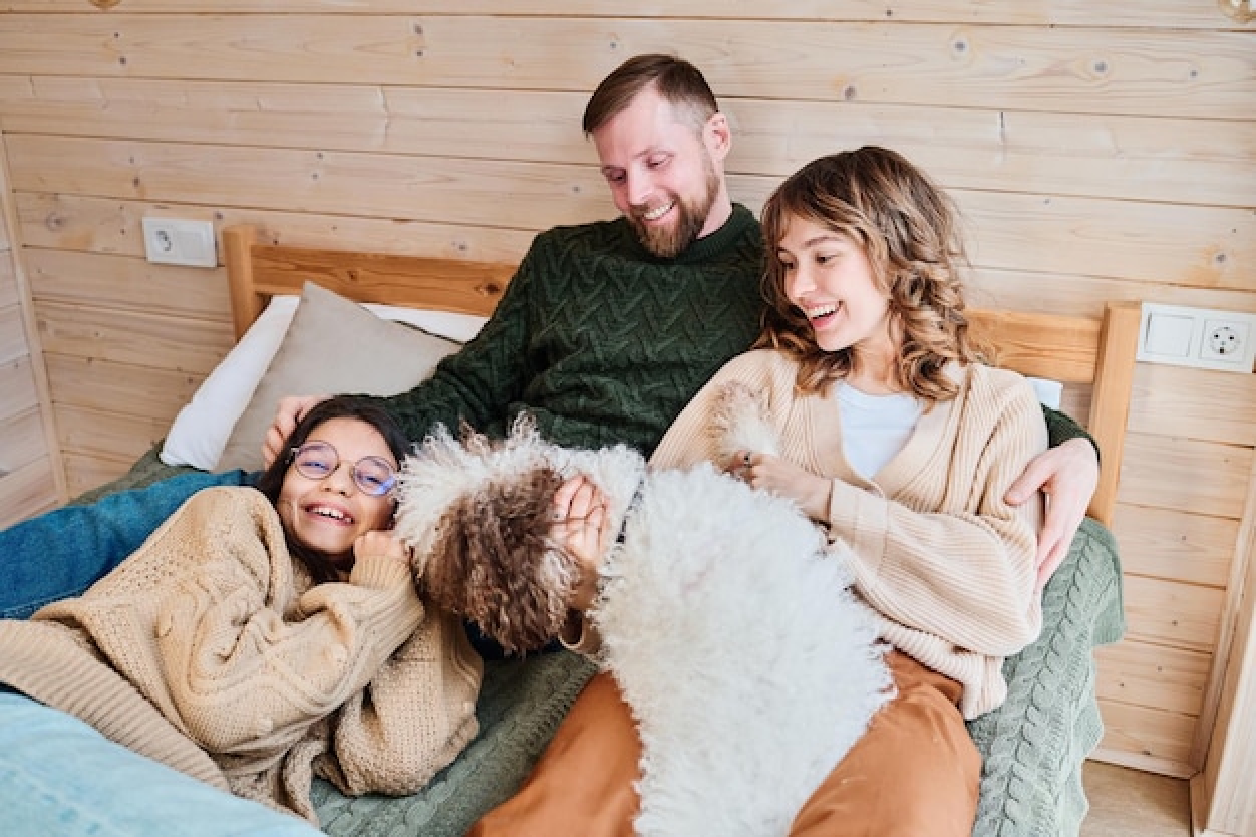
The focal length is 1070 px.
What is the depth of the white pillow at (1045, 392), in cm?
179.9
